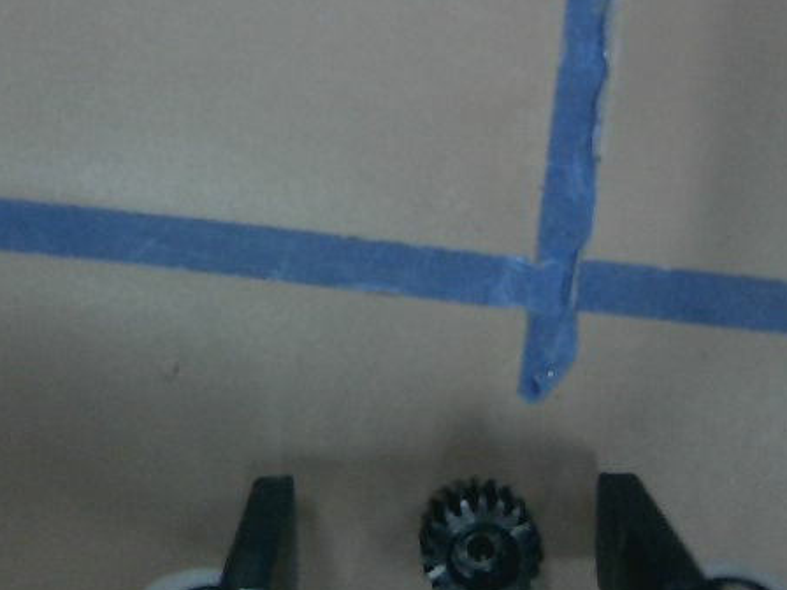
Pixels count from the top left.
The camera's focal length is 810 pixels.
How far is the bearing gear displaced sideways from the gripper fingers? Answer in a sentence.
Lining my fingers up with the bearing gear takes a sideways move of 0.6 centimetres right.
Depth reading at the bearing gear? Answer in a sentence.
The bearing gear lies at roughly 15.1 centimetres from the camera.
